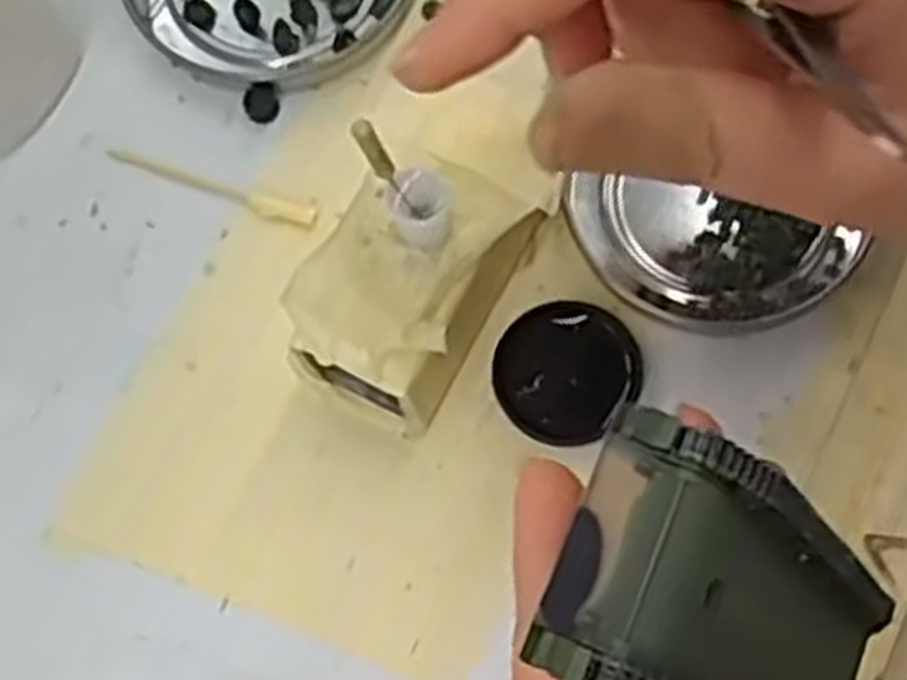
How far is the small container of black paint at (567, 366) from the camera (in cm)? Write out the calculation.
Opposite edges: (491, 374), (643, 374)
Physical span ≈ 3.8 cm
Span in the image = 643 - 491 = 152 px
Focal length ≈ 1200 px
Distance = focal length × physical span / span in the image = 1200 × 3.8 / 152 = 30.0 cm
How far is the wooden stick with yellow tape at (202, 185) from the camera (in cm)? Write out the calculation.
Opposite edges: (112, 158), (319, 218)
Physical span ≈ 5.6 cm
Span in the image = √((319 - 112)² + (218 - 158)²) = 216 px
Distance = focal length × physical span / span in the image = 1200 × 5.6 / 216 = 31.1 cm
